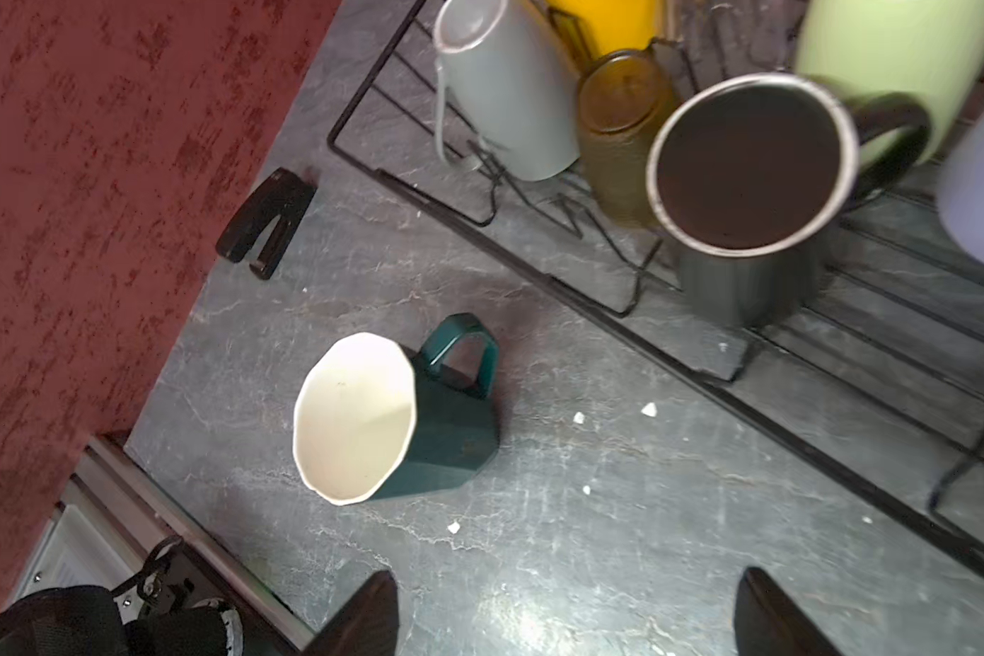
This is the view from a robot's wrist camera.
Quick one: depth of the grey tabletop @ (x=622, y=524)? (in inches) I'd estimate 12 in.
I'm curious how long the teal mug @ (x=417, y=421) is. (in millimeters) About 118 mm, I think.
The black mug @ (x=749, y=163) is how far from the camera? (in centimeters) Approximately 20 cm.
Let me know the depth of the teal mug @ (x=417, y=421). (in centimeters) Around 24 cm.
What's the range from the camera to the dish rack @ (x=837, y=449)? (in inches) Approximately 10 in.
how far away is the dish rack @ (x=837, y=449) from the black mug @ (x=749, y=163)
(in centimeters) approx 16 cm
